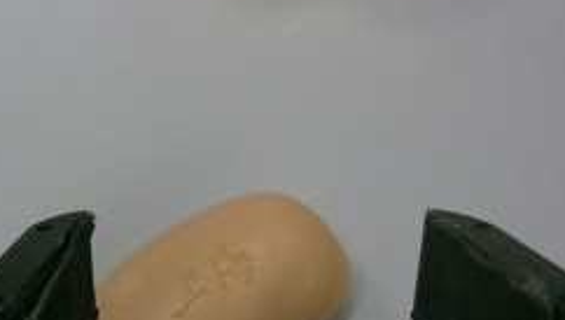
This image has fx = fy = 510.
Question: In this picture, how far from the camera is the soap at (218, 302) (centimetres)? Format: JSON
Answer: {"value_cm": 15.5}

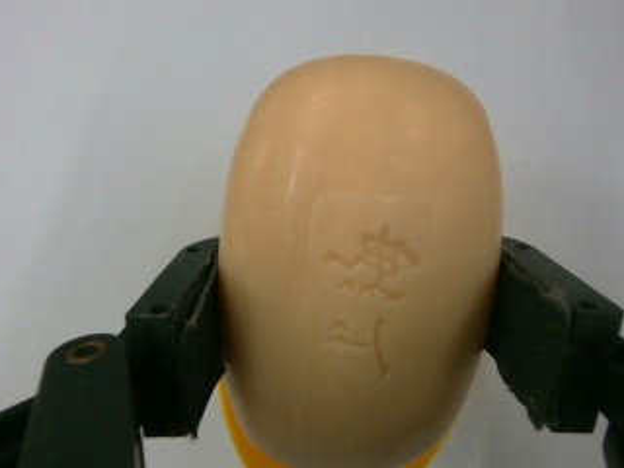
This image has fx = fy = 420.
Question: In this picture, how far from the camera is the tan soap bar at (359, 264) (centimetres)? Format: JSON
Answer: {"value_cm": 7.4}

